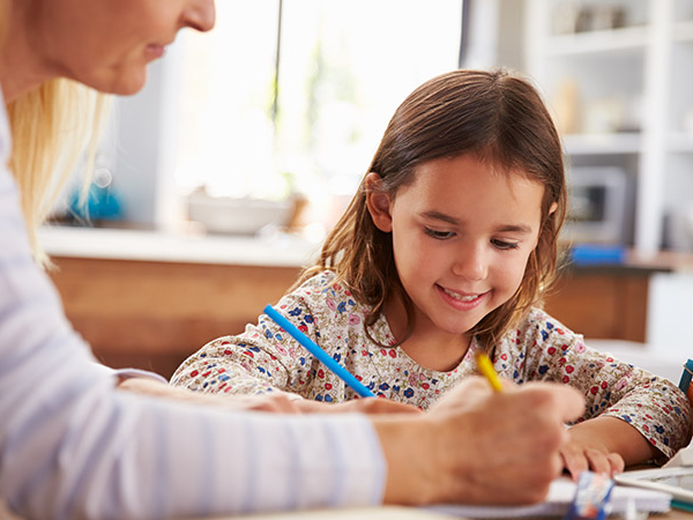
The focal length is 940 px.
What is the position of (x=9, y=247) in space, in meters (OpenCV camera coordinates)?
(-0.18, -0.01, 0.52)

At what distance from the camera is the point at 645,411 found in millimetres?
991

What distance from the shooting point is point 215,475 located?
531 millimetres

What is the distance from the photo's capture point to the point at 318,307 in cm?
118

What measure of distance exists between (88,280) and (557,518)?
80.1 inches

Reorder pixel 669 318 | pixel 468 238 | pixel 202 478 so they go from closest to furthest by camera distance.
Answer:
pixel 202 478
pixel 468 238
pixel 669 318

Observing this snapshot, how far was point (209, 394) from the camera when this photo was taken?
2.90ft

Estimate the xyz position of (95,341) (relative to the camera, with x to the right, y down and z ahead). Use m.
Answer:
(-0.68, 0.22, 2.57)

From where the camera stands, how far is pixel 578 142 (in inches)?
195

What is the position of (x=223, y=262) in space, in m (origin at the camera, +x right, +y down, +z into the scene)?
(-0.33, 0.01, 2.54)

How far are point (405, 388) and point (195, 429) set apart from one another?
26.9 inches

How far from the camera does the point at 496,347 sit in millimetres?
1238

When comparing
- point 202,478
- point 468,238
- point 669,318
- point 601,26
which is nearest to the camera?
point 202,478

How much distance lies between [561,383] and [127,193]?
3793mm

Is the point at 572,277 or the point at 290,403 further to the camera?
the point at 572,277

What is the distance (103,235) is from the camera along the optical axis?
2.72 meters

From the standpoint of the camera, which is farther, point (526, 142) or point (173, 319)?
point (173, 319)

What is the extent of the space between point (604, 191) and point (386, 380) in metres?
3.89

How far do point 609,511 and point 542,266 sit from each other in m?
0.67

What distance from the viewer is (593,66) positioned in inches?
200

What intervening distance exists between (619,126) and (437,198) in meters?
3.99

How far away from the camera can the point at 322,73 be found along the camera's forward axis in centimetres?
555

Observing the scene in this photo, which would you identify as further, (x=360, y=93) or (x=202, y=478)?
(x=360, y=93)
